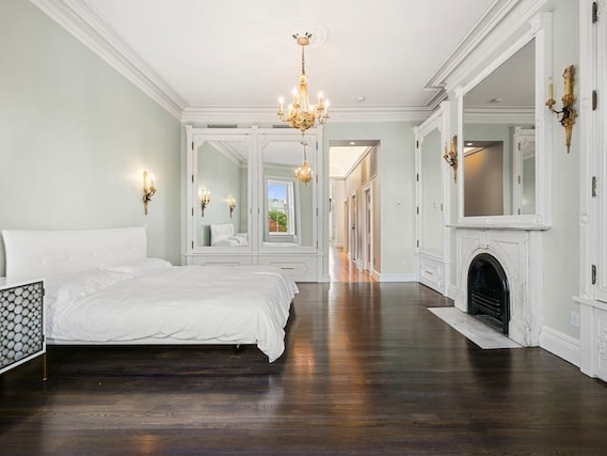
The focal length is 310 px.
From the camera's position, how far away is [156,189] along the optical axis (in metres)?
4.82

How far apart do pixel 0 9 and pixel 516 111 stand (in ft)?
14.3

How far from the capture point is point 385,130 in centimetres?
575

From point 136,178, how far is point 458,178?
4307 millimetres

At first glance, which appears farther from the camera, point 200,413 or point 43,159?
point 43,159

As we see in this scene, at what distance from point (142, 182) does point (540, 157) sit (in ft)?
15.3

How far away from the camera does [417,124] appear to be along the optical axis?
573cm

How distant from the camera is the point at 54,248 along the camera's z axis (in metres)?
2.79

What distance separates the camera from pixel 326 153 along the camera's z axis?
5.80 m

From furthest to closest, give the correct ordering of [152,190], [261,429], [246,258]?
[246,258], [152,190], [261,429]

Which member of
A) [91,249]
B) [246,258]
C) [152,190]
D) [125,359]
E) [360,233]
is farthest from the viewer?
[360,233]

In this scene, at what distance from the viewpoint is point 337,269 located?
7.53 metres

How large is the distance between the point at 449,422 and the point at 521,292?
1.70m

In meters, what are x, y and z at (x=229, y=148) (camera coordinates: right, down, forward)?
(-1.35, -1.46, 5.83)

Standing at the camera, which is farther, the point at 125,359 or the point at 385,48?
the point at 385,48

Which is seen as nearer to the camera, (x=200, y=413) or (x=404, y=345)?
(x=200, y=413)

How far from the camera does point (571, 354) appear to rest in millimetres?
2366

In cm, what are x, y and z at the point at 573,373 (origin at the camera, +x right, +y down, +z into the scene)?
(195, 105, 222)

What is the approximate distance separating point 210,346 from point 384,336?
5.32 feet

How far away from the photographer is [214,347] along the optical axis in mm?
2804

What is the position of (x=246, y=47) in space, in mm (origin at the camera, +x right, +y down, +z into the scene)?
(-660, -2124, 3708)

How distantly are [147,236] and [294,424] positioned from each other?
3.77 meters

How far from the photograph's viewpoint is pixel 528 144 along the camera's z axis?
9.15ft
